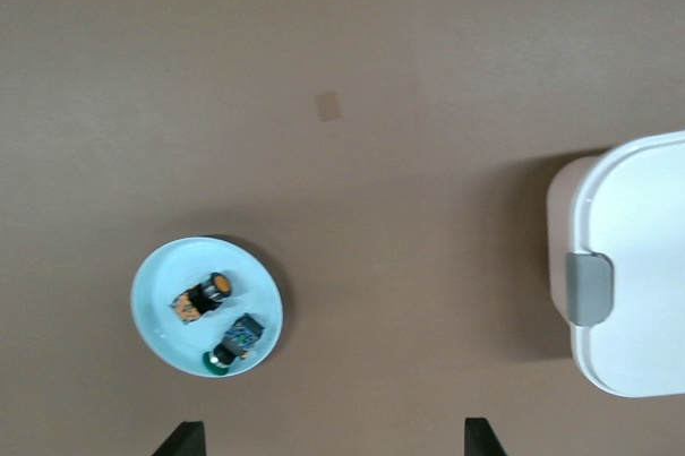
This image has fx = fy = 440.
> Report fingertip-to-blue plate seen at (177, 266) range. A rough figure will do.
Estimated at 442 millimetres.
